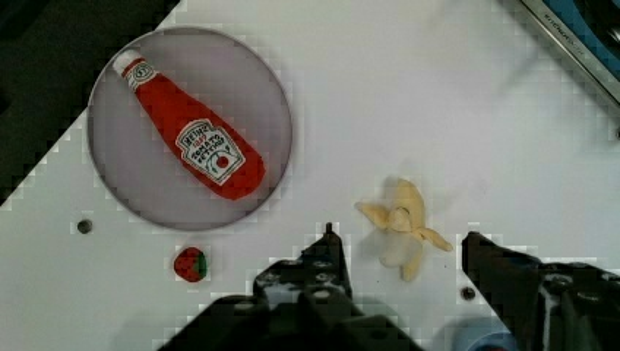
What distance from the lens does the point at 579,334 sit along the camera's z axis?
10.3 cm

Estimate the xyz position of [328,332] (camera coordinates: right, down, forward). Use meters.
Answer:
(0.002, 0.032, 0.088)

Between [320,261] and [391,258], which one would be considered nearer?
[320,261]

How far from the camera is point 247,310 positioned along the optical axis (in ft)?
0.34

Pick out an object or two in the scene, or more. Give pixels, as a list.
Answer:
- round greyish plate [110,161]

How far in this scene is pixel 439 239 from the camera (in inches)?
22.34

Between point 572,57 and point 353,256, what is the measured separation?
1.230 feet

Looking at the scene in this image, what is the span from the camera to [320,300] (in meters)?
0.11

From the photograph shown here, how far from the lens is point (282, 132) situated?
0.56 m

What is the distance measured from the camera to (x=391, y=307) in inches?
22.28

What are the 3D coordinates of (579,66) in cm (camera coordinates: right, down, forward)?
(33.4, -13.2, 57.3)

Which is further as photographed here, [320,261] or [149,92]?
[149,92]

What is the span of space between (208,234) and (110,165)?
0.468ft

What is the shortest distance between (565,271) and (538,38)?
534mm

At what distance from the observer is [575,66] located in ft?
1.89

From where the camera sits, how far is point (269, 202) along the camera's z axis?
565 millimetres

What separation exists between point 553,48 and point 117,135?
21.87 inches
